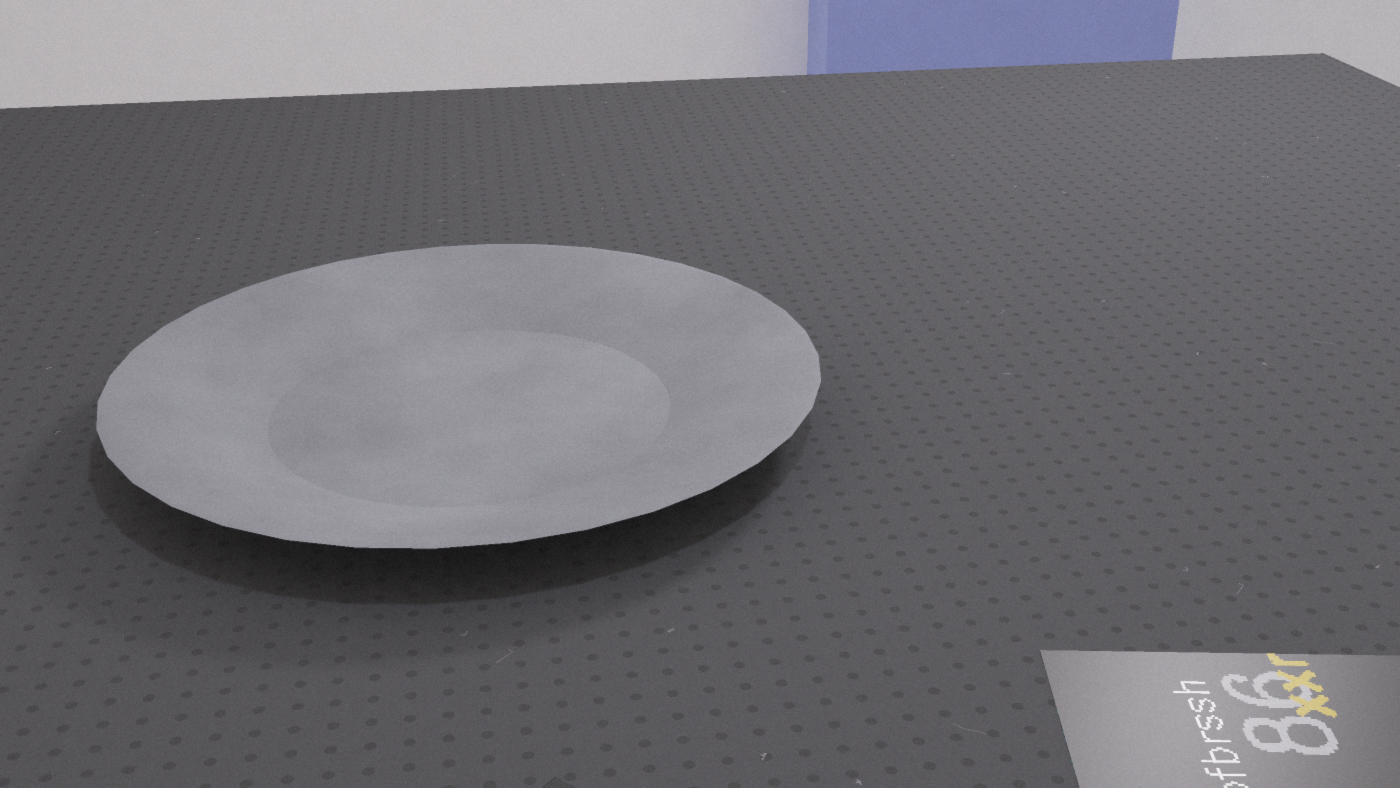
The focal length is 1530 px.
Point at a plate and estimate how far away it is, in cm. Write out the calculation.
Position in the image: (458, 396)
Edges: (97, 424), (819, 367)
Size in the image = √((819 − 97)² + (424 − 367)²) = 724 px
Physical size ≈ 20.9 cm
Distance = focal length × physical size ÷ size in the image = 1530 × 20.9 ÷ 724 = 44.2 cm
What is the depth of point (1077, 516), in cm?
41.9
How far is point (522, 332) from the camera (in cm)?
52.5
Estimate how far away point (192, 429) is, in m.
0.444
